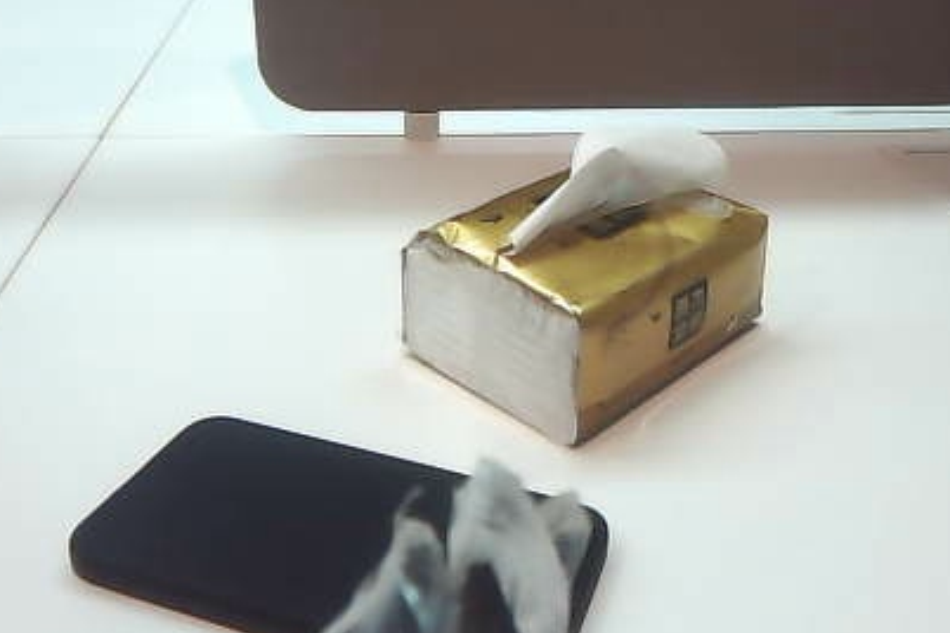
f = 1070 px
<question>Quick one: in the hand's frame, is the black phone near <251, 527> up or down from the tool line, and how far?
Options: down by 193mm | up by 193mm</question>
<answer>down by 193mm</answer>
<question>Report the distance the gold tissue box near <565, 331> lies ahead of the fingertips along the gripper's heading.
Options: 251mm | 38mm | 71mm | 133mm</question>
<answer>251mm</answer>
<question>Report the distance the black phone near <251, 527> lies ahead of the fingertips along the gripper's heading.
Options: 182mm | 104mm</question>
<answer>182mm</answer>
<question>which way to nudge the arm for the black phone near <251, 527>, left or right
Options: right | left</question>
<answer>left</answer>
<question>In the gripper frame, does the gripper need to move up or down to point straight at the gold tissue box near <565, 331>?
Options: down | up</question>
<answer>down</answer>
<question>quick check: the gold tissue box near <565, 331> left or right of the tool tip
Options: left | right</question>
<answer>right</answer>
